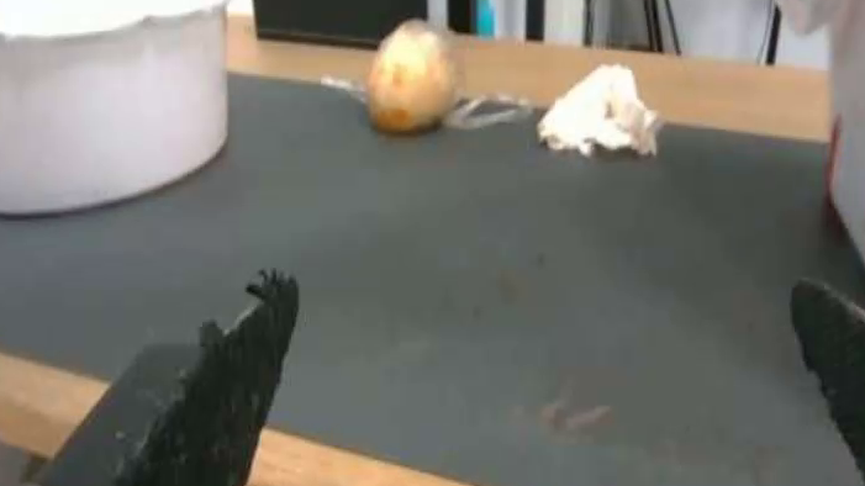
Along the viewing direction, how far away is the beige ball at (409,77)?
20.0in

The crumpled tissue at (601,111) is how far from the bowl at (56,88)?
15.4in

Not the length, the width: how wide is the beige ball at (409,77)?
3.1in

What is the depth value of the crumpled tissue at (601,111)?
20.5in

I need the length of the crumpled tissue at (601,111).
3.4in

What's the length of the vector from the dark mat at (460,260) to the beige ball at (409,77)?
7.7in

